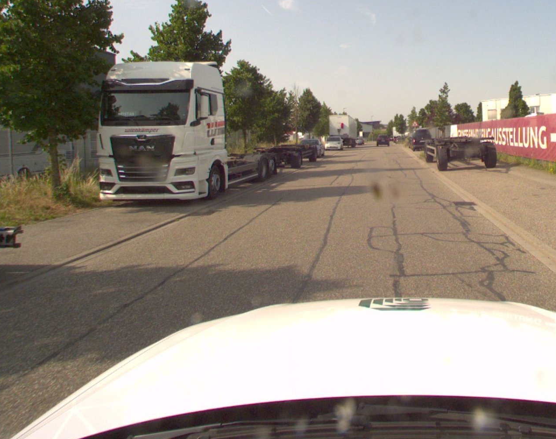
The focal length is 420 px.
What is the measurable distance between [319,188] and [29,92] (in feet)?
24.3

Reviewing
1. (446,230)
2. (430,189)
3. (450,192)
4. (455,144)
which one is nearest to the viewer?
(446,230)

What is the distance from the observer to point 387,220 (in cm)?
774

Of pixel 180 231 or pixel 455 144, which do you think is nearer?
pixel 180 231

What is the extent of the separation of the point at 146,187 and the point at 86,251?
3.89 m

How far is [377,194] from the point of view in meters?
11.2

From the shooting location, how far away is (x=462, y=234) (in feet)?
20.8

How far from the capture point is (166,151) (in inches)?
440

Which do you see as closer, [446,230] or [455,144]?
[446,230]

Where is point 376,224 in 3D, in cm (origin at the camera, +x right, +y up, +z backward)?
(176, -11, -752)

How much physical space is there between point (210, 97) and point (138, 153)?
2.30 m

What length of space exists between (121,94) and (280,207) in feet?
16.4

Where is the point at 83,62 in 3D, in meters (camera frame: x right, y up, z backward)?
(-4.73, 3.95, -11.74)

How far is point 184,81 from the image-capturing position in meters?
11.1

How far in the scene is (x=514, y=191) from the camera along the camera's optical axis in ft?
31.6

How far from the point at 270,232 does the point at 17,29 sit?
7.30 metres

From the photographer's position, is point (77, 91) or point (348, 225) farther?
point (77, 91)

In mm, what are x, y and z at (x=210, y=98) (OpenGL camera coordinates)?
(-1728, 3227, -11921)

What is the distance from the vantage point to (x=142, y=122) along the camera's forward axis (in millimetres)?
11200

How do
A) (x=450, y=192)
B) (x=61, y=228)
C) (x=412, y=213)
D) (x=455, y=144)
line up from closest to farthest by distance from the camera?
(x=412, y=213), (x=61, y=228), (x=450, y=192), (x=455, y=144)

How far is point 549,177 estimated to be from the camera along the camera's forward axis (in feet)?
37.6

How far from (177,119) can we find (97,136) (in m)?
1.94

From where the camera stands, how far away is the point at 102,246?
800 centimetres
